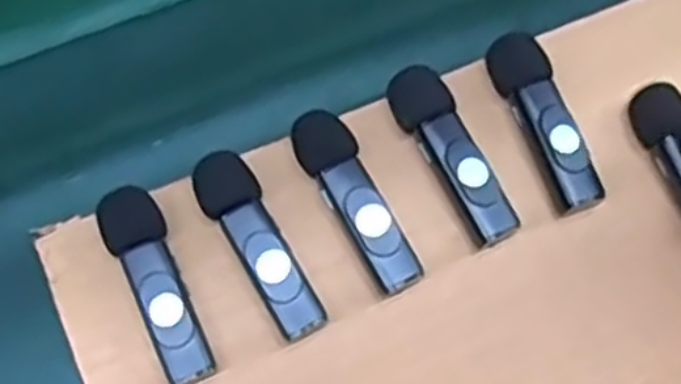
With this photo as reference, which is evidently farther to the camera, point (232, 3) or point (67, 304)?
point (232, 3)

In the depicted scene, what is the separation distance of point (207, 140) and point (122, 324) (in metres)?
0.069

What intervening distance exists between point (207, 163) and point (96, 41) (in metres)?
0.077

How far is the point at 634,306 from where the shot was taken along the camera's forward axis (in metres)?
0.307

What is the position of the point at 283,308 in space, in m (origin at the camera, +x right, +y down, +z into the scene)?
(-0.018, 0.036, 0.288)

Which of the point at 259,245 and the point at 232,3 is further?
the point at 232,3

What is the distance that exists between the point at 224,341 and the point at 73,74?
0.115 meters

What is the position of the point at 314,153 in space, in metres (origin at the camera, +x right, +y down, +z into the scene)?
(-0.008, -0.012, 0.306)

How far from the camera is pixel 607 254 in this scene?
0.313 metres

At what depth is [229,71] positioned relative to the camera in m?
0.332

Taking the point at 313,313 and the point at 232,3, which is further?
the point at 232,3

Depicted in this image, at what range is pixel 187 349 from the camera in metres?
0.279

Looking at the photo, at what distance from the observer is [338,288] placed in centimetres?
29.9

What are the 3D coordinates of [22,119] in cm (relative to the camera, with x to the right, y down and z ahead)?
(-11.1, -2.5, 32.1)

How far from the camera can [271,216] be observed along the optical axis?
30.4 centimetres

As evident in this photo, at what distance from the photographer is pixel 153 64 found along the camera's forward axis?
0.335m

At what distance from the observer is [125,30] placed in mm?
343

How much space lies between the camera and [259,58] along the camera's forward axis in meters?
0.335

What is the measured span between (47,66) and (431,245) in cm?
15.2

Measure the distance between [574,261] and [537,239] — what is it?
0.045 ft

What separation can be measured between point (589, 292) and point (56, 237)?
17.5 cm
